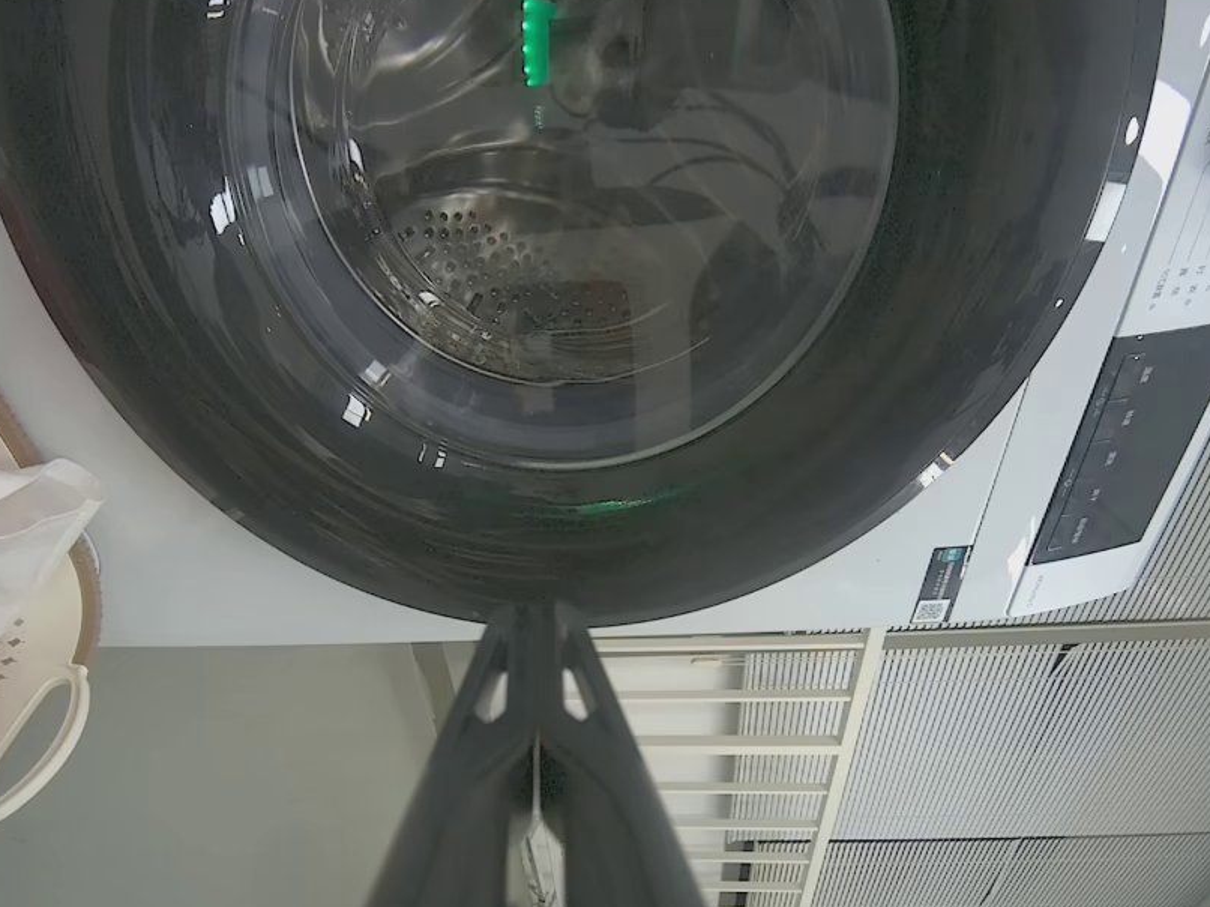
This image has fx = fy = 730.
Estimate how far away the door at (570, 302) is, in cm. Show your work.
Physical size ≈ 49.0 cm
Opposite edges: (44, 302), (1071, 302)
Size in the image = 1071 − 44 = 1027 px
Distance from the camera = focal length × physical size ÷ size in the image = 730 × 49.0 ÷ 1027 = 34.8 cm
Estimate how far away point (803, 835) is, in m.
2.205
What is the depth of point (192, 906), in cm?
84.4
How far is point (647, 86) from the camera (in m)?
0.341
